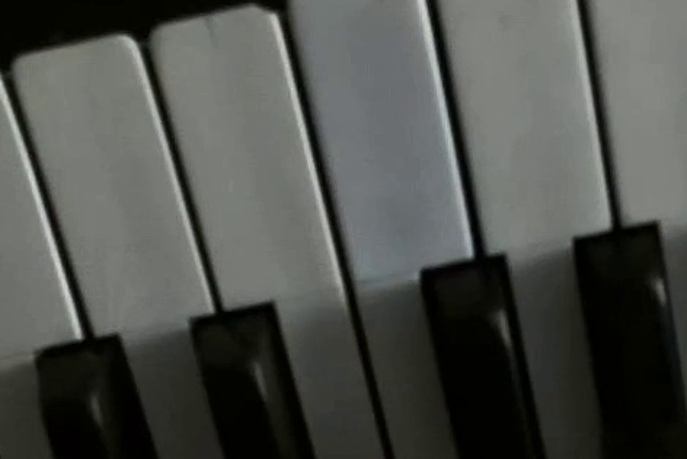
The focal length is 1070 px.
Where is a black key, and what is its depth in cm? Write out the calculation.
Position in the image: (466, 289)
Endpoints: (449, 414), (532, 398)
Size in the image = sqrt((532 - 449)^2 + (414 - 398)^2) = 85 px
Real size: about 1.5 cm
Distance from the camera = focal length * real size / size in the image = 1070 * 1.5 / 85 = 18.9 cm
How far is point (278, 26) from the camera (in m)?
0.173
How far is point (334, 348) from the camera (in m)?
0.189
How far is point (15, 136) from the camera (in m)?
0.178
